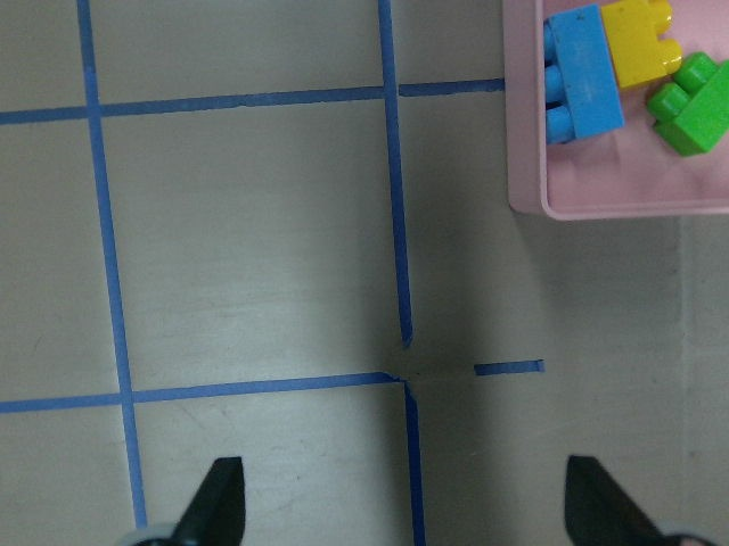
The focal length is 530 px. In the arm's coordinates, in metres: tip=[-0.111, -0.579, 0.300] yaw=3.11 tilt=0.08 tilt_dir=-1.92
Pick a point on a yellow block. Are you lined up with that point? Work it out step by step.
Yellow block: at (633, 23)
Spot straight below the gripper: (377, 328)
Offset right in the image ≈ 0.199 m
Offset up in the image ≈ 0.235 m
Image right, in the arm's axes = (cos(yaw), sin(yaw)) = (cos(3.11), sin(3.11)) = (-1.000, 0.032)
Image up, in the arm's axes = (-sin(yaw), cos(yaw)) = (-0.032, -1.000)
Move = offset right × image right + offset up × image up = 0.199 × (-1.000, 0.032) + 0.235 × (-0.032, -1.000) = (-0.207, -0.229) m
Goal = tip + move = (-0.111, -0.579) + (-0.207, -0.229) = (-0.318, -0.808) m
Distance to move = √((-0.207)² + (-0.229)²) = 0.309 m
Lined up (within 0.02 m)? 0.309 ≥ 0.02, so no
